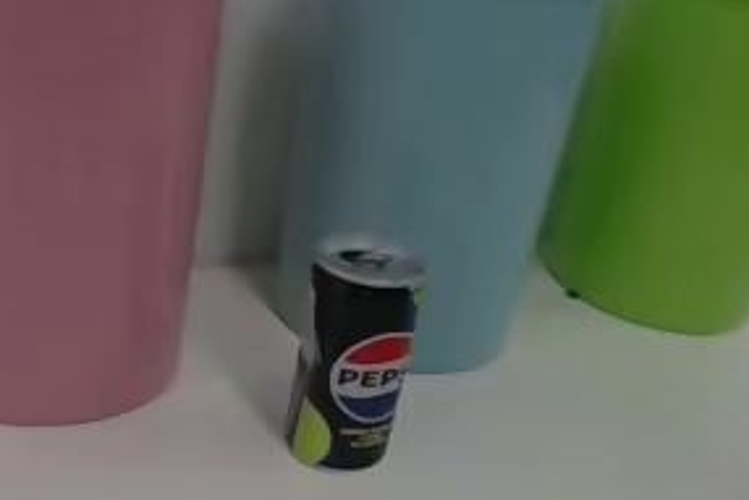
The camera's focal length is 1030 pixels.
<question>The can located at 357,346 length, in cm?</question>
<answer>11.1 cm</answer>
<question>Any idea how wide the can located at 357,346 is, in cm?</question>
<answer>5.0 cm</answer>
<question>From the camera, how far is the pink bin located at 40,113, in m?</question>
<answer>0.416 m</answer>
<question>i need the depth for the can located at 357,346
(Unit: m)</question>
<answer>0.462 m</answer>
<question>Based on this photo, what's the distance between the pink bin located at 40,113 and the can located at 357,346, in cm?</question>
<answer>16.6 cm</answer>
